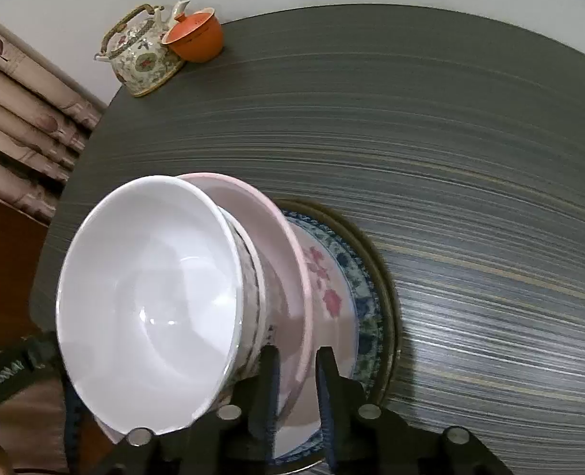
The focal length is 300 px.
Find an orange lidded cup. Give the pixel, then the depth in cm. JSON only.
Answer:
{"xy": [198, 39], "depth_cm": 31.4}

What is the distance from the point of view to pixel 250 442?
0.064 m

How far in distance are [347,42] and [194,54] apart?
0.668 feet

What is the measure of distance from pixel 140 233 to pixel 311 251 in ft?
0.330

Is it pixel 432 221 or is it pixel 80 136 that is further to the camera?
pixel 80 136

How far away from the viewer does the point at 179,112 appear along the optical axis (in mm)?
336

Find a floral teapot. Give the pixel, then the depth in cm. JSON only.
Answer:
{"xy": [143, 56], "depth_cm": 33.1}

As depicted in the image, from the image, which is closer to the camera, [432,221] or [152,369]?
[152,369]

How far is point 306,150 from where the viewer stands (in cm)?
24.4

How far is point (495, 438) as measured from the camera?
122 millimetres

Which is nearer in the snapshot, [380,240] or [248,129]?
[380,240]

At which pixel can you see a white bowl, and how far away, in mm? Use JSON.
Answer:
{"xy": [152, 300], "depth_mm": 146}

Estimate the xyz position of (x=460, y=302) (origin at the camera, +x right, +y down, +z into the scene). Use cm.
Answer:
(10.8, 3.8, 16.4)

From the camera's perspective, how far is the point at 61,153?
0.682 m

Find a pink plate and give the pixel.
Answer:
[281, 262]

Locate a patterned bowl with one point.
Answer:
(255, 305)

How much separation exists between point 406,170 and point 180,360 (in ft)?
0.654

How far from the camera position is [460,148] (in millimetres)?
201

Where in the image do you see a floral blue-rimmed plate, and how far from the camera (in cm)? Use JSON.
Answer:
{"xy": [344, 300], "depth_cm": 17.1}

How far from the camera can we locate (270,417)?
0.075 metres

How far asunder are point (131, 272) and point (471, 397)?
21.7 cm

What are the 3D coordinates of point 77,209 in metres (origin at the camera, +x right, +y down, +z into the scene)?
(-0.321, -0.055, 0.358)

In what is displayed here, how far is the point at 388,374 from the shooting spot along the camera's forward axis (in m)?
0.147
